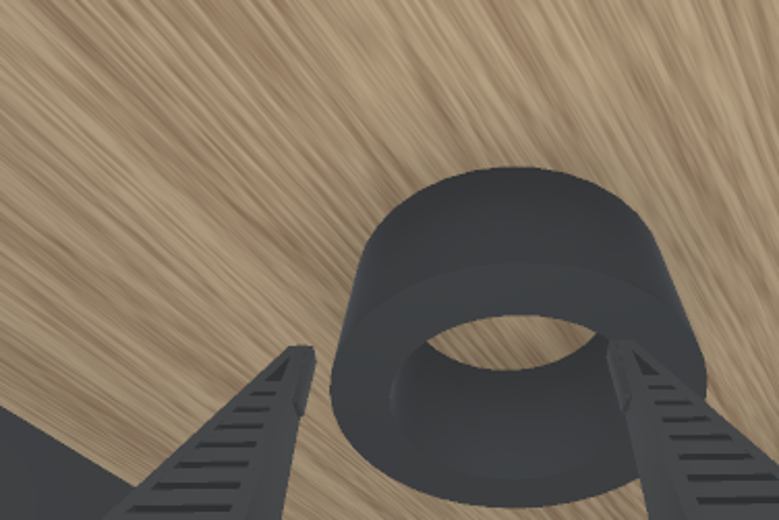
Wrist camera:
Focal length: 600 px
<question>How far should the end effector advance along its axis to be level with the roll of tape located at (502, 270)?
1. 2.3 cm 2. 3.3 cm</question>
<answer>1</answer>
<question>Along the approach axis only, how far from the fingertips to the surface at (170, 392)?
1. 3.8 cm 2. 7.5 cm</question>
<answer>2</answer>
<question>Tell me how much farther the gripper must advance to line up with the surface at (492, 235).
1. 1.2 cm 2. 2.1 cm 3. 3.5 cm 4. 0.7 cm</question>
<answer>3</answer>
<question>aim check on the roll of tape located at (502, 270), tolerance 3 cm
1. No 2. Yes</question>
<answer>2</answer>
